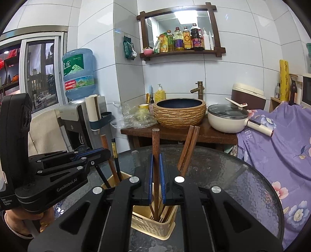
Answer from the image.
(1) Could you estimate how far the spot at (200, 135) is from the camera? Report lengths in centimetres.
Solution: ~65.4 centimetres
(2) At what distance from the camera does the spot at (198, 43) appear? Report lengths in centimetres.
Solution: ~72.2 centimetres
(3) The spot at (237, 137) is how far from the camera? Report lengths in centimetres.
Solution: ~58.2 centimetres
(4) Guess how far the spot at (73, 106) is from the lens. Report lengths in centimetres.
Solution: ~66.5 centimetres
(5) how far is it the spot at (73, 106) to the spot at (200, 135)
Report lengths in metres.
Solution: ~0.842 metres
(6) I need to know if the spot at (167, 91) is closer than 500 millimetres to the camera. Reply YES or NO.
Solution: NO
